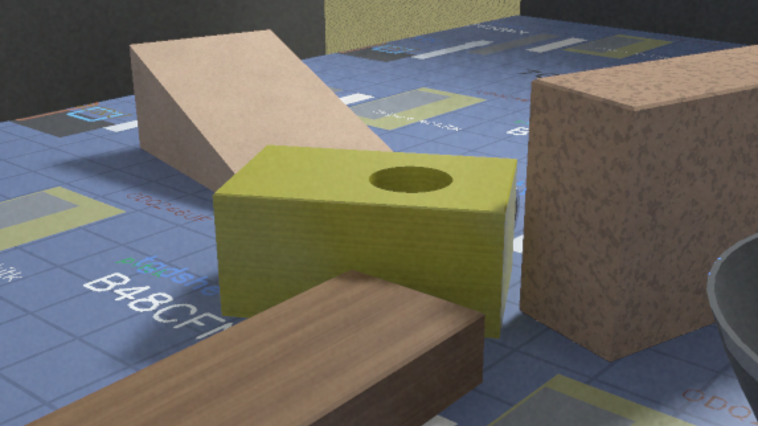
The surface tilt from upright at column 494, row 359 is 90°.
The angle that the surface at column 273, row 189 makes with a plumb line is 90°.
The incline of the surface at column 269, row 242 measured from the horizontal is 90°.
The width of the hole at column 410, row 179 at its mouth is 2.5 centimetres.
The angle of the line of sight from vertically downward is 70°.
